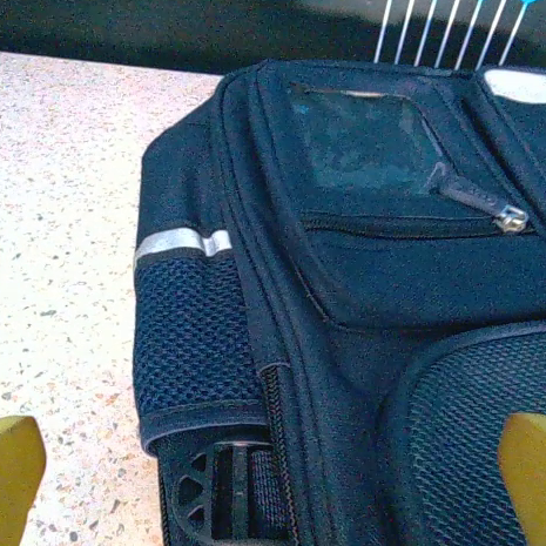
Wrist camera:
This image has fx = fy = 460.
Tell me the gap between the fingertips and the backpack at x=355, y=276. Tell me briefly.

Approximately 84 millimetres.

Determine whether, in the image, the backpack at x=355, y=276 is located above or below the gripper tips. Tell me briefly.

In the image, the backpack at x=355, y=276 is above the gripper tips.

